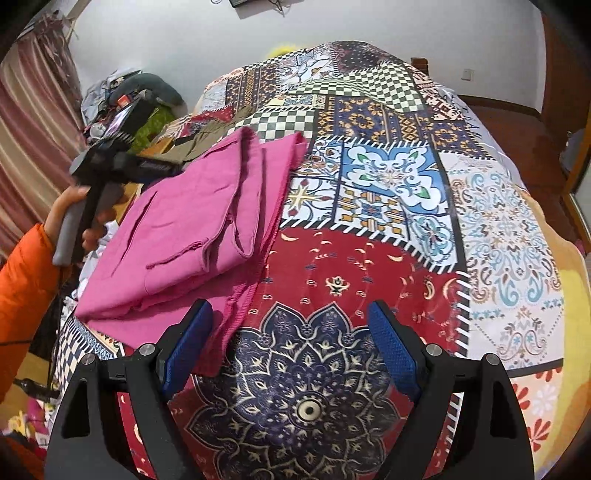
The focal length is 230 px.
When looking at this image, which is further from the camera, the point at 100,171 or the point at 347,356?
the point at 100,171

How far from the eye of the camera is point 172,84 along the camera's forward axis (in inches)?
49.34

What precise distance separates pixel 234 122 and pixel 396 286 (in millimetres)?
486

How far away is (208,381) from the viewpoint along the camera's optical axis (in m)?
0.097

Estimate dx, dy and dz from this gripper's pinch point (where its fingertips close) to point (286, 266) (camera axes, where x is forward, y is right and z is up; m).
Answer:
(0.020, -0.003, 0.023)

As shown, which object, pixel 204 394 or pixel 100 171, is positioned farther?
pixel 100 171

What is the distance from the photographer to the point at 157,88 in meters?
1.167

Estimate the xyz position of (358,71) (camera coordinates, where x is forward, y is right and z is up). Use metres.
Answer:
(0.423, 0.170, 0.426)

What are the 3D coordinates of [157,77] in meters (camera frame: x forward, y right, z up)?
(1.112, -0.950, 1.210)

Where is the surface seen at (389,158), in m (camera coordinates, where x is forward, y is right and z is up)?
(0.278, 0.138, 0.119)

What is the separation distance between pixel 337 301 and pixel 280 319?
3.5cm

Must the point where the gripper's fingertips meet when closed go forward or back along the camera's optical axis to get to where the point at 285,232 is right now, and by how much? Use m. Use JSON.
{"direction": "forward", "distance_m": 0.043}

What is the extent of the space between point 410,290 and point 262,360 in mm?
111

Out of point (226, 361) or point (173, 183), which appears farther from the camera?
point (173, 183)

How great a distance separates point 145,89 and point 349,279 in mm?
1857

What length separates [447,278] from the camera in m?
0.161

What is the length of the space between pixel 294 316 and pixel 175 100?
1.890m

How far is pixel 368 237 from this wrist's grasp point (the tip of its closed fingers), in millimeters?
81

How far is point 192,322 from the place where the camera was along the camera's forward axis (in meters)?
0.085

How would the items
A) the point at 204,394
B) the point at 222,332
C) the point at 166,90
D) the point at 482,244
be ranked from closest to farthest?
the point at 204,394
the point at 222,332
the point at 482,244
the point at 166,90

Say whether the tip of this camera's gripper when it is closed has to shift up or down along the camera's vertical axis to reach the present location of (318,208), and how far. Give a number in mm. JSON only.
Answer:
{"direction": "up", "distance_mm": 67}

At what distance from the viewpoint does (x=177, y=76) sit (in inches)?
47.51

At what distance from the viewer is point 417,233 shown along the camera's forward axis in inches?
7.01

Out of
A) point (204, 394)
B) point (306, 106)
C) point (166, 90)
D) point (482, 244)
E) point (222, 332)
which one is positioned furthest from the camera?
point (166, 90)

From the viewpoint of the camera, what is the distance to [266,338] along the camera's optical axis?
0.376 feet

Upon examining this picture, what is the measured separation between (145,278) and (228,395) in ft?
0.267

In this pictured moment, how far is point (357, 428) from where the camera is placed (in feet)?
0.281
